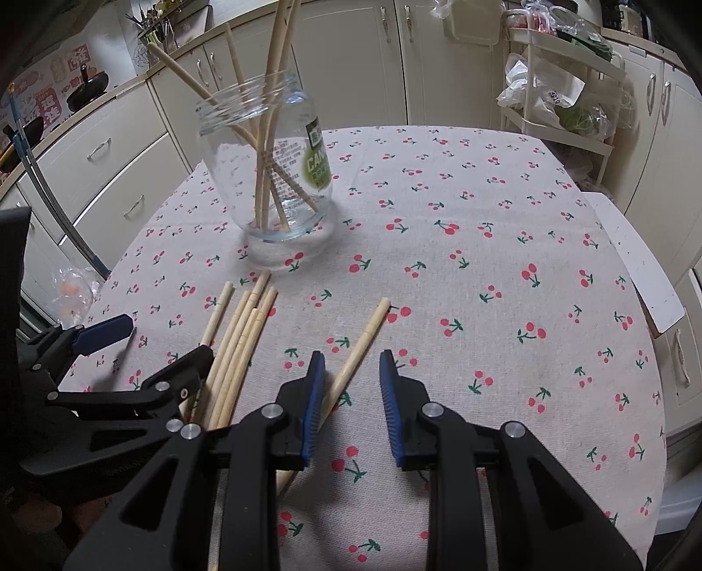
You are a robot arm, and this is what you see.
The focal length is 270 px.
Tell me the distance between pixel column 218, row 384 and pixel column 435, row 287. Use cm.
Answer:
It's about 13.4 cm.
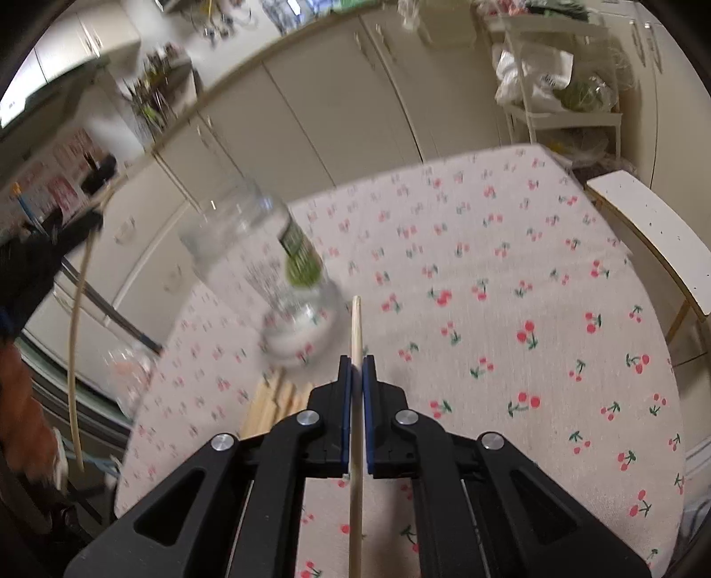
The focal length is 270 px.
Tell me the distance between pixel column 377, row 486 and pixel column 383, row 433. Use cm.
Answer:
It's about 8.1 cm.
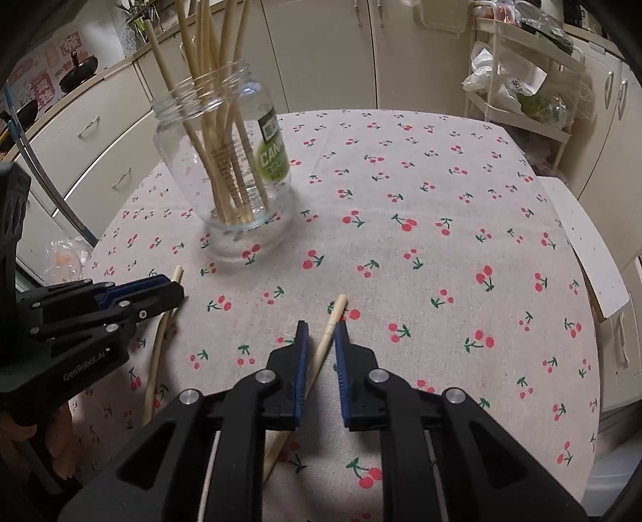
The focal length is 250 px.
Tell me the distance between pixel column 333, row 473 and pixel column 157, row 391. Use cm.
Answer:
It's about 11.6 cm.
